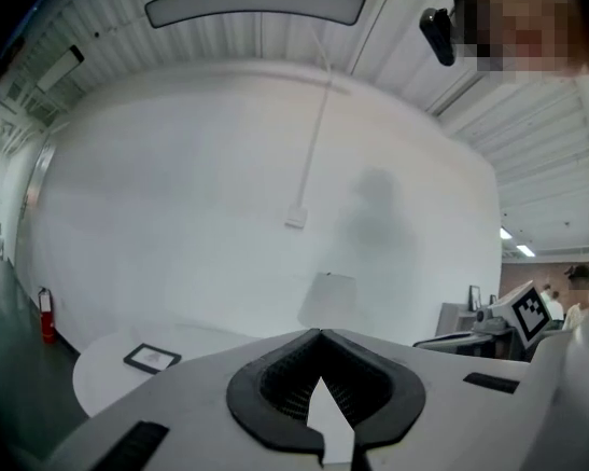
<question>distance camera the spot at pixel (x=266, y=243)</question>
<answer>73.7 cm</answer>
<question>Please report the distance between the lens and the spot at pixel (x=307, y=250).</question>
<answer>74.2 cm</answer>
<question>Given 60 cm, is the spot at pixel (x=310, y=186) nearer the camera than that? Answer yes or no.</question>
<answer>no</answer>
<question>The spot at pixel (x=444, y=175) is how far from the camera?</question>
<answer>87.5 cm</answer>
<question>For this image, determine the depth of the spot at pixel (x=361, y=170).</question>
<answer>82.2 cm</answer>
